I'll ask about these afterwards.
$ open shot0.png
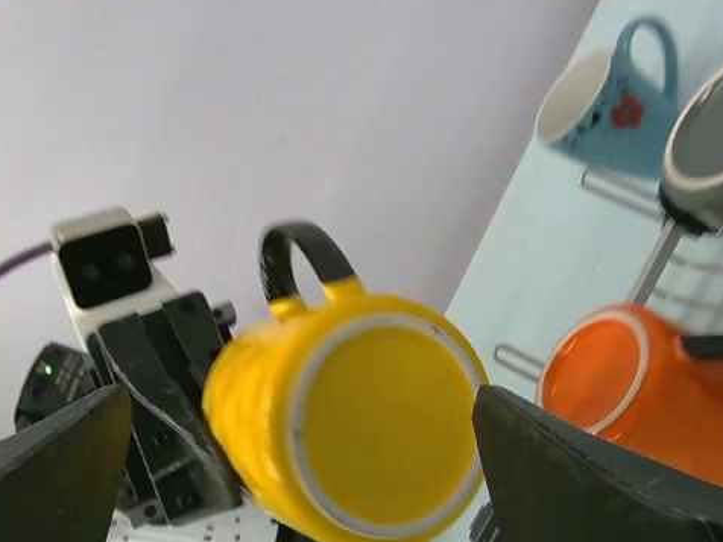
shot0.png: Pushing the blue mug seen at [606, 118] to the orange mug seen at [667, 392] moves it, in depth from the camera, closer
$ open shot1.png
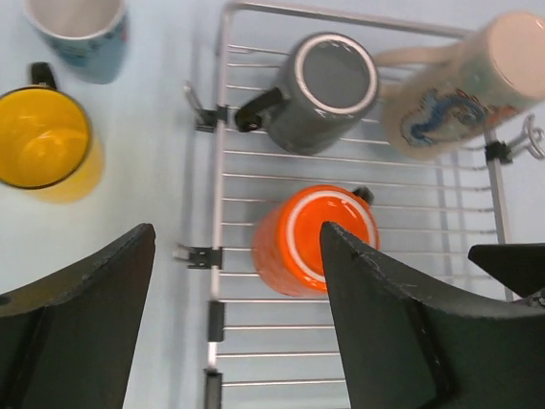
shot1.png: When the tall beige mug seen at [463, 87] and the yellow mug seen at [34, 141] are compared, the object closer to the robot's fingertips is the tall beige mug.
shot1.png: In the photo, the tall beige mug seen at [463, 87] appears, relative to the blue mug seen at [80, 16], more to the right.
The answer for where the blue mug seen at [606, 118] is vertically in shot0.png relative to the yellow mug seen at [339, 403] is up.
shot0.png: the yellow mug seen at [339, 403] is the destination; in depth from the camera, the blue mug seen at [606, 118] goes closer
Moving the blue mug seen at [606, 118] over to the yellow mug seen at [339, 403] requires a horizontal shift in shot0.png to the left.
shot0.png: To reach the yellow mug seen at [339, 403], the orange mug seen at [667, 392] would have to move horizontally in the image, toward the left.
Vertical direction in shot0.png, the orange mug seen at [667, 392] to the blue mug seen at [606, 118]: up.
